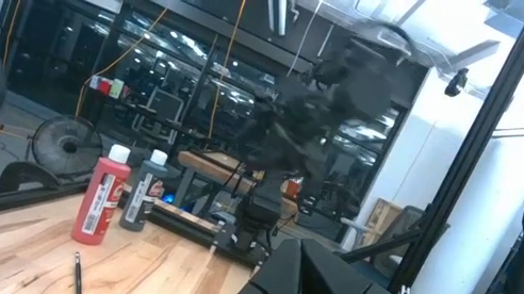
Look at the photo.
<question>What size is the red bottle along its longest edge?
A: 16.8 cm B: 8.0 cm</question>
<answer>A</answer>
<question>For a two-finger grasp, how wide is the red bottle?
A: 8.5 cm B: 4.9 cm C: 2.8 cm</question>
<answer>B</answer>
